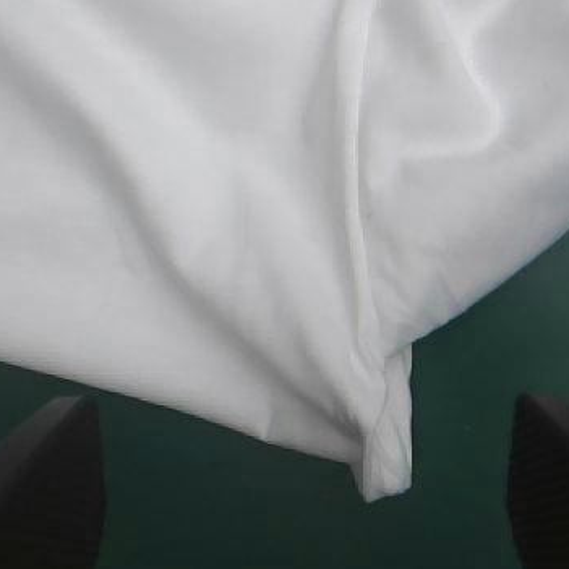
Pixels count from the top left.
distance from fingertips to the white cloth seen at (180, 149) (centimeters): 18.3
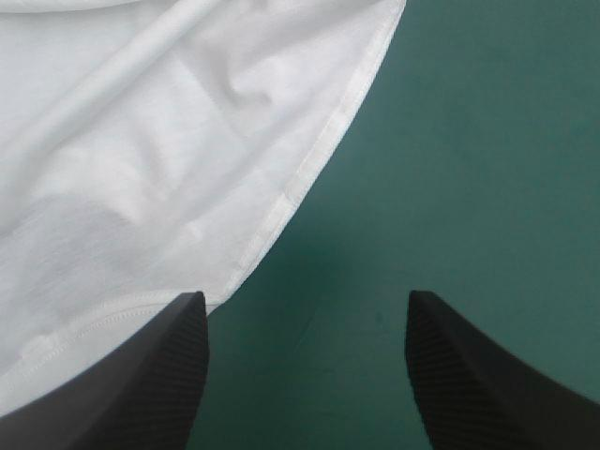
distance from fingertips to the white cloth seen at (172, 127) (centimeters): 14.3
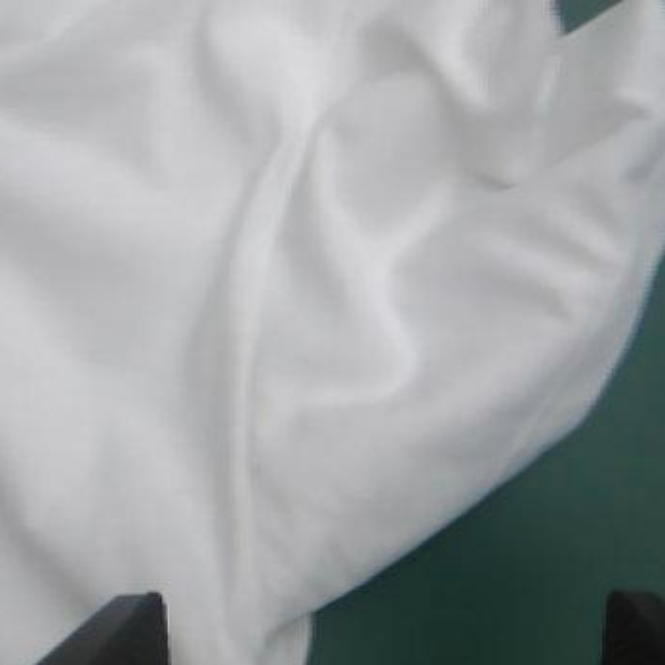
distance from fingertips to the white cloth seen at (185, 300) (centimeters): 18.9
